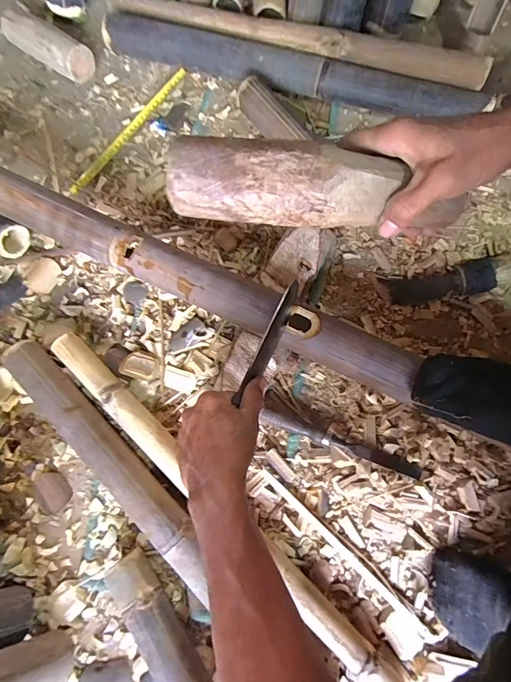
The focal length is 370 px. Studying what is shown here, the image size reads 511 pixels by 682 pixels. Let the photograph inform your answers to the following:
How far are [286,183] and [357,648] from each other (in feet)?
1.763

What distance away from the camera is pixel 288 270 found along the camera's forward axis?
21.55 inches

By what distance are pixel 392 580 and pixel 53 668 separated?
0.445 meters

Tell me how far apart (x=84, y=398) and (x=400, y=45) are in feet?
2.307

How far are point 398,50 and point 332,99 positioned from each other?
11.8 cm

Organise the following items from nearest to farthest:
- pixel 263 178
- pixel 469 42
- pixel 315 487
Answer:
pixel 263 178
pixel 315 487
pixel 469 42

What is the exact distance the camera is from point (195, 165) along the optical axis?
0.299m

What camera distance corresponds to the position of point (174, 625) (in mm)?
481

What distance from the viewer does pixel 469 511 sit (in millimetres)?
493

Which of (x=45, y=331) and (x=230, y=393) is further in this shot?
(x=45, y=331)

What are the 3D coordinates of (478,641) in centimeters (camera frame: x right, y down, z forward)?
(29.1, 38.7, 45.0)

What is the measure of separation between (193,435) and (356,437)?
10.15 inches

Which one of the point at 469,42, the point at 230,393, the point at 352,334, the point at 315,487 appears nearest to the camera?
the point at 230,393

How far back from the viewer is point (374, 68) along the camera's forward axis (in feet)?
1.905

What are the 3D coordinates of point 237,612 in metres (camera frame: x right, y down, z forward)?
(-0.011, 0.199, 0.271)

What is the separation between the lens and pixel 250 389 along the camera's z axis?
42.9cm

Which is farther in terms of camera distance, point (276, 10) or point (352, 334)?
point (276, 10)

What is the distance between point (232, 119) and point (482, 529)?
2.468ft

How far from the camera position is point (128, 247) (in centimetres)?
51.3

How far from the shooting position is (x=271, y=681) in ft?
0.770

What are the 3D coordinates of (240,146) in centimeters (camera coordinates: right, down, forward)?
(-0.9, -15.5, 30.0)

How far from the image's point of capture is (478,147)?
0.878 feet

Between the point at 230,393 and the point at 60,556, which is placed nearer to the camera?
the point at 230,393
